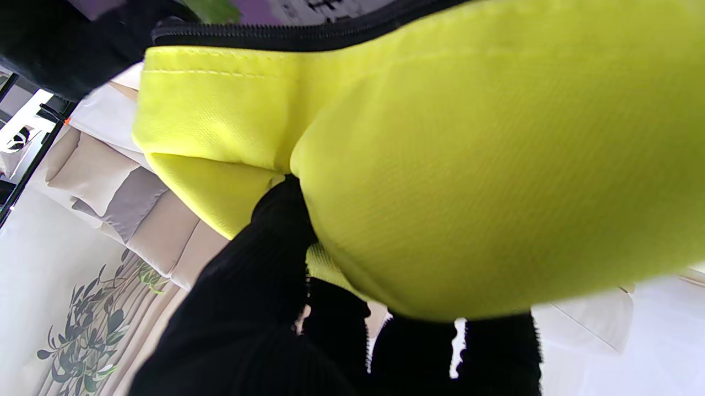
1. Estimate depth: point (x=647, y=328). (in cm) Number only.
44.5
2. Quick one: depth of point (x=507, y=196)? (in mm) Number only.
70
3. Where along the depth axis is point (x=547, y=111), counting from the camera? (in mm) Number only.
68
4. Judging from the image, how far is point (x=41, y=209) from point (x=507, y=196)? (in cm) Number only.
117.1
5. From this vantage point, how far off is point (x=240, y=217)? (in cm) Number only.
12.6
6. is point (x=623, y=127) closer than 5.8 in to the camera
yep
